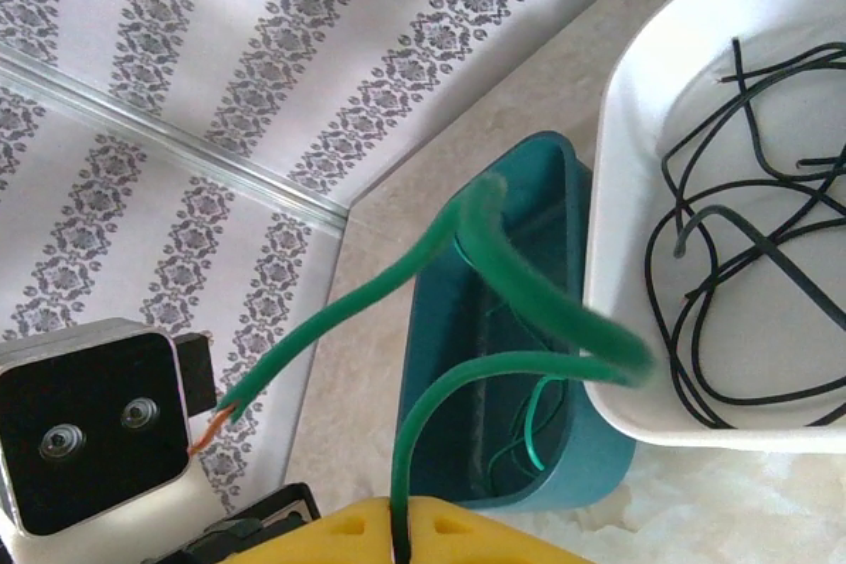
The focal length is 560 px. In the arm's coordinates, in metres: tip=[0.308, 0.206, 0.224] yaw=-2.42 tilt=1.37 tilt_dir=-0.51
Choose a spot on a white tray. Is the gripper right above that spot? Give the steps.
White tray: at (619, 184)
Where the gripper would land: right of the picture
Gap right in the picture ≈ -0.006 m
Gap up in the picture ≈ 0.223 m
Picture right, in the arm's axes = (cos(yaw), sin(yaw)) = (cos(-2.42), sin(-2.42)) = (-0.751, -0.661)
Picture up, in the arm's axes = (-sin(yaw), cos(yaw)) = (0.661, -0.751)
Move = gap right × picture right + gap up × picture up = -0.006 × (-0.751, -0.661) + 0.223 × (0.661, -0.751) = (0.152, -0.164) m
New position = tip + move = (0.308, 0.206) + (0.152, -0.164) = (0.460, 0.042) m
Distance to move = √(0.152² + (-0.164)²) = 0.224 m
Lined up (within 0.02 m)? 0.224 ≥ 0.02, so no
